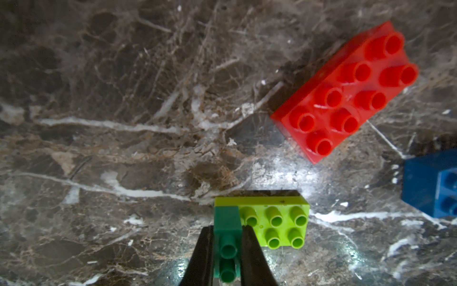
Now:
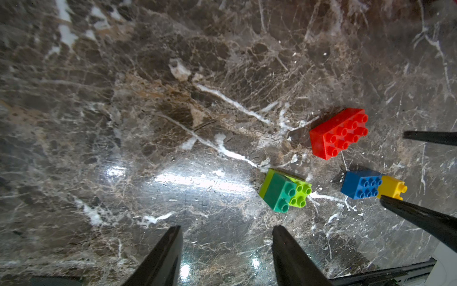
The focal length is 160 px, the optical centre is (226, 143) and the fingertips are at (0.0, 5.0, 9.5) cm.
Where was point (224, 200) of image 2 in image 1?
[160, 252]
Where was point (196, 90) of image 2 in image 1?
[43, 128]
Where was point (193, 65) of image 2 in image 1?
[20, 98]
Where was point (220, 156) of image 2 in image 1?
[123, 200]
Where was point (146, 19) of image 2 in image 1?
out of view
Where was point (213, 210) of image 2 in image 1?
[151, 266]
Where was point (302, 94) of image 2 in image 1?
[223, 58]
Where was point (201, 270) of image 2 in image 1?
out of view
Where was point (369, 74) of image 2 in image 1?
out of view
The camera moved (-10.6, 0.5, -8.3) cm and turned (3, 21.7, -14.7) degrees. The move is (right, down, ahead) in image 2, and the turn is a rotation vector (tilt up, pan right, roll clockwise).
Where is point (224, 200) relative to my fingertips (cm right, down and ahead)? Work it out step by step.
Same point in image 1: (160, 252)
Lens distortion: small
Without the rotation = (160, 252) rotated by (-3, -21.7, 14.7) degrees = (23, 267)
Parallax in x = 23 - 224 = -201 px
Pixels from centre = 23 - 226 = -203 px
Depth = (focal length * move right - pixels from centre * move ahead) / parallax = (160 * (-10.6) - (-203) * (-8.3)) / (-201) = (-1696 - 1684.9) / (-201) = -3380.9 / (-201) = 16.8 cm
Right of the camera: about -0.2 cm
Down from the camera: about 5.6 cm
Offset = (right, down, depth) - fingertips = (-0.2, 5.6, 16.8) - (0.0, 5.0, 9.5) = (-0.2, 0.6, 7.3) cm
Between the fingers? no
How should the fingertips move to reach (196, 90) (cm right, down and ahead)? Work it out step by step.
Same point in image 1: (43, 128)
Lens distortion: small
Without the rotation = (43, 128) rotated by (-3, -21.7, 14.7) degrees = (-192, 27)
Parallax in x = -192 - 196 = -388 px
Pixels from centre = -192 - 226 = -418 px
Depth = (focal length * move right - pixels from centre * move ahead) / parallax = (160 * (-10.6) - (-418) * (-8.3)) / (-388) = (-1696 - 3469.4) / (-388) = -5165.4 / (-388) = 13.3 cm
Right of the camera: about -2.5 cm
Down from the camera: about -4.1 cm
Offset = (right, down, depth) - fingertips = (-2.5, -4.1, 13.3) - (0.0, 5.0, 9.5) = (-2.5, -9.1, 3.8) cm
Between the fingers? no
